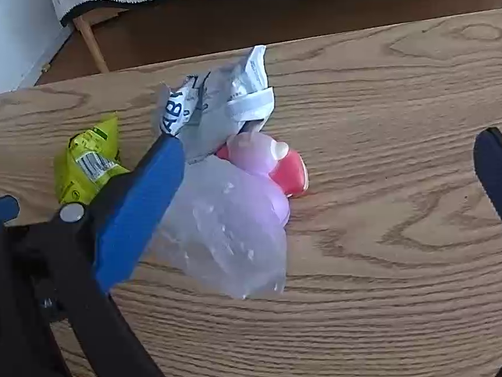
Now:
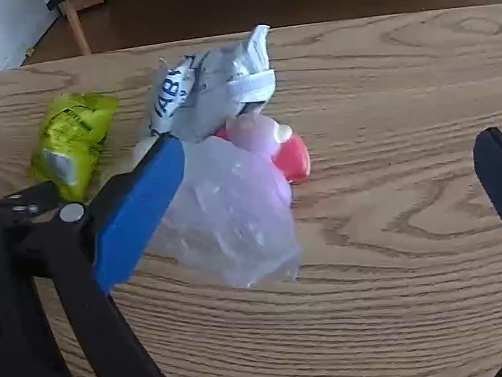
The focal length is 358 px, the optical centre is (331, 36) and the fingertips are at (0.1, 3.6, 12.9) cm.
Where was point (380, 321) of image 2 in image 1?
[372, 330]
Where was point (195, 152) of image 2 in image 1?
[194, 174]
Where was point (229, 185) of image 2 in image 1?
[224, 203]
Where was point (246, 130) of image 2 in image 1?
[244, 149]
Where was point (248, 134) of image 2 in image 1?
[246, 152]
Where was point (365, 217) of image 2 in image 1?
[360, 229]
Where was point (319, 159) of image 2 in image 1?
[318, 174]
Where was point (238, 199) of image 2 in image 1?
[231, 216]
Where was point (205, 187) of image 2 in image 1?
[202, 205]
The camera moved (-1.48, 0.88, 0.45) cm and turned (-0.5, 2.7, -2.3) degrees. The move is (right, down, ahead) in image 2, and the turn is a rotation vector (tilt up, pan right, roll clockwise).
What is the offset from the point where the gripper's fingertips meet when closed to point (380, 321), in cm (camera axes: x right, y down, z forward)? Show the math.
In image 1: (372, 330)
Lens distortion: too large to triangulate
Depth by eye ≈ 12.7 cm
Right of the camera ≈ 2.3 cm
Down from the camera ≈ 13.4 cm
From the fingertips = (right, down, depth) − fingertips = (2.3, 13.4, 12.7) − (0.1, 3.6, 12.9) = (2.2, 9.8, -0.2) cm
Between the fingers? no
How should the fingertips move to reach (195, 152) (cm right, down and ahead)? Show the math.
In image 1: (194, 174)
Lens distortion: too large to triangulate
Depth by eye ≈ 14.4 cm
Right of the camera ≈ -6.0 cm
Down from the camera ≈ 5.1 cm
From the fingertips = (right, down, depth) − fingertips = (-6.0, 5.1, 14.4) − (0.1, 3.6, 12.9) = (-6.1, 1.5, 1.5) cm
Between the fingers? no
